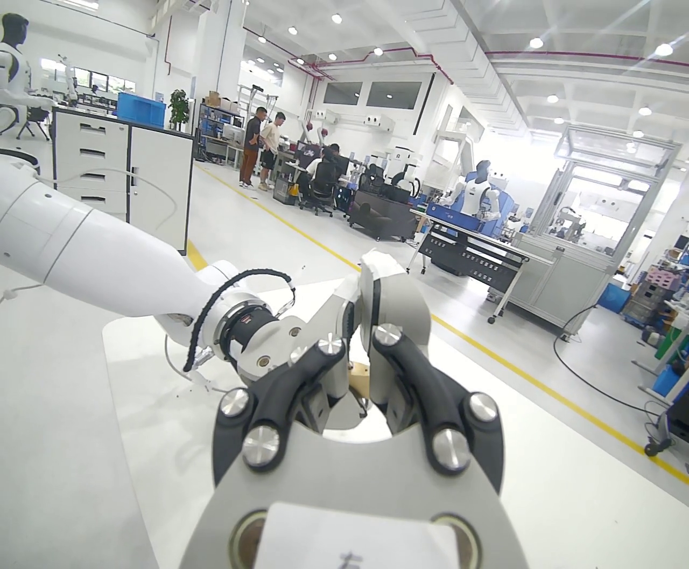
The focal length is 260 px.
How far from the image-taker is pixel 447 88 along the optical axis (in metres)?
5.257

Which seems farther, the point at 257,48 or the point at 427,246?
the point at 257,48

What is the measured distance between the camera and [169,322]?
28.4cm

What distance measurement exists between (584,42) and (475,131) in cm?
282.4

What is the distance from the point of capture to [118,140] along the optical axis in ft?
5.013

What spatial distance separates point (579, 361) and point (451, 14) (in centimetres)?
427.9

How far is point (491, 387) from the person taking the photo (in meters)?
0.523

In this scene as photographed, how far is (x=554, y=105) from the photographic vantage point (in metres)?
4.701

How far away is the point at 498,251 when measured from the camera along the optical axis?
2711 mm

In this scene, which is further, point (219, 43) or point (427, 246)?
point (219, 43)

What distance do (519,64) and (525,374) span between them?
16.172 ft

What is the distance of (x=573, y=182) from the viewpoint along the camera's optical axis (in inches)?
103.00

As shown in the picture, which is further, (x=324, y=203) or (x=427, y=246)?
(x=324, y=203)

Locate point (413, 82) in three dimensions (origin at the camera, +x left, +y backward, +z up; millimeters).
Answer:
(-1410, -5675, 4280)

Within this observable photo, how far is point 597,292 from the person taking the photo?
2.357 m

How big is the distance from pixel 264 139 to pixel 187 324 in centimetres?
530.3

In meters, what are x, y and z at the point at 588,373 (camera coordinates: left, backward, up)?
(-2.054, -2.111, -0.879)

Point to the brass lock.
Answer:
(357,379)
